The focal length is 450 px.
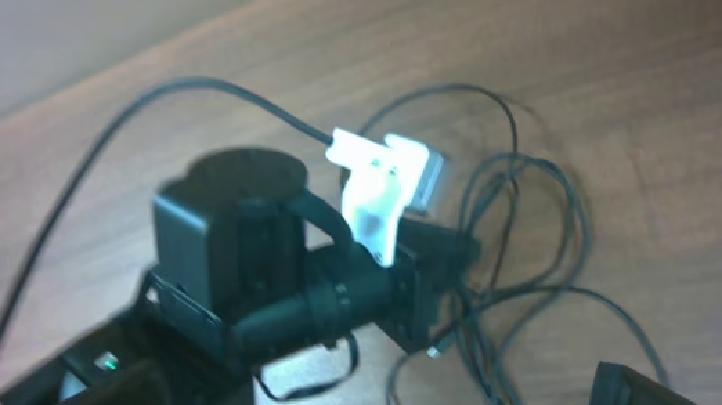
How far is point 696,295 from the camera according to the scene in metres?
0.293

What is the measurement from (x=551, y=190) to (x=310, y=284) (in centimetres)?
21.4

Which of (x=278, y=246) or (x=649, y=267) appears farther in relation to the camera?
(x=649, y=267)

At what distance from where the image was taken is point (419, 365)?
1.158ft

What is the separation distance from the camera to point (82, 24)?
550 millimetres

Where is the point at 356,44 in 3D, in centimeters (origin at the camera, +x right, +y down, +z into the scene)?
(-0.4, -16.0, 46.3)

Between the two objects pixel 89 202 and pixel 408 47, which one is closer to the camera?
pixel 408 47

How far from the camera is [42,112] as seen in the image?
0.636 m

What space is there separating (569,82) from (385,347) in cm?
26.9

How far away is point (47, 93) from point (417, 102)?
52.9 cm

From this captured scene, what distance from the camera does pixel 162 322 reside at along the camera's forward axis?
230mm

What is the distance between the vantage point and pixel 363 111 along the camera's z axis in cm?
43.8

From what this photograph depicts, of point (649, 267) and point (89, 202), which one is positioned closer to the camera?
point (649, 267)

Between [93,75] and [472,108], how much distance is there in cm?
50.8

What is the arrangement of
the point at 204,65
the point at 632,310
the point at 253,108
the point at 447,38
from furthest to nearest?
1. the point at 204,65
2. the point at 253,108
3. the point at 447,38
4. the point at 632,310

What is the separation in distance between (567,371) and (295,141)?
319 mm

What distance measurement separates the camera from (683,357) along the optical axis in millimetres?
286

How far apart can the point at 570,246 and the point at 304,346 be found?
0.215 m

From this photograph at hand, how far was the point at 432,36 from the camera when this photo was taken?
431 millimetres

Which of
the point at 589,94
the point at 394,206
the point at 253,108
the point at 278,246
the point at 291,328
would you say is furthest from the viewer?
the point at 253,108

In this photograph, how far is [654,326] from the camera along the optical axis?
0.297 m

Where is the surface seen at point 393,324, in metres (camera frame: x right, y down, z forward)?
(0.021, 0.078, 0.282)

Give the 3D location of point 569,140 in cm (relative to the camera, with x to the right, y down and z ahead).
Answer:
(16.9, -5.0, 35.5)
